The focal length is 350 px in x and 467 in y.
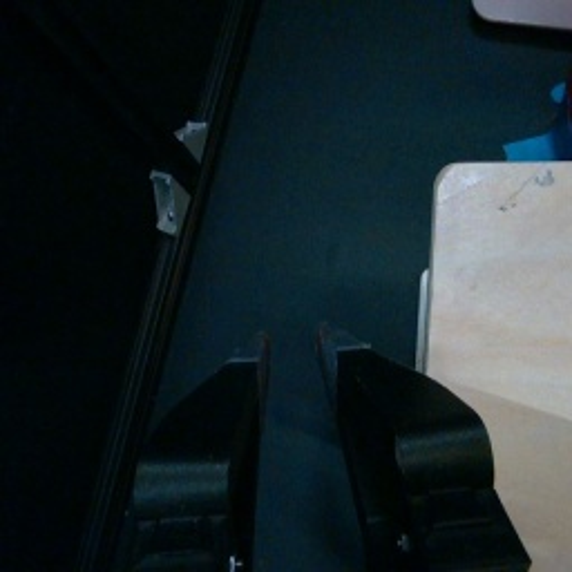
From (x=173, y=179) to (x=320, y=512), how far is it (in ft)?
0.942

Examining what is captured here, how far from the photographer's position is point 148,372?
0.362 metres

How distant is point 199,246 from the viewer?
15.64 inches

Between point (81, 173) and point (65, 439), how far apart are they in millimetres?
177

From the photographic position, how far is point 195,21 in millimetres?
404

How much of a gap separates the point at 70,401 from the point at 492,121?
0.432 m

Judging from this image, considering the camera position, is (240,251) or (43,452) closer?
(43,452)

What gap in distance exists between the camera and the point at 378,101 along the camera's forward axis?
36.7 centimetres

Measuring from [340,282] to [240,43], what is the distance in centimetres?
29.0

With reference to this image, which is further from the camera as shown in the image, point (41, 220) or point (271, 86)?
point (271, 86)

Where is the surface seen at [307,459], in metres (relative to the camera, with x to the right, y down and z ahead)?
(0.019, 0.114, 0.306)

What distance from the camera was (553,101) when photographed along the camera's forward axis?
0.309 m

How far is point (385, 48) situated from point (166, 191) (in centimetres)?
26.6

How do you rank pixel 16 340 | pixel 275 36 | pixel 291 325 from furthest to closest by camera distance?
pixel 275 36 > pixel 291 325 > pixel 16 340

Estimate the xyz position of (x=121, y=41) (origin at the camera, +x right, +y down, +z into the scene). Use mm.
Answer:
(-152, -170, 319)

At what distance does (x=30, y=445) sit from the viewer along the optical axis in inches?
11.09

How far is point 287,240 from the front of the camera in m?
0.363

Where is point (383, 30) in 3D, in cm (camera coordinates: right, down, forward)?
(10.8, -21.5, 38.6)

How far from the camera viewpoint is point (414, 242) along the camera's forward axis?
32.0cm

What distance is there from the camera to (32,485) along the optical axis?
11.26 inches

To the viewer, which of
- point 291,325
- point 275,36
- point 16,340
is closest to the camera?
point 16,340

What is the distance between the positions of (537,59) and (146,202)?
39.5 cm
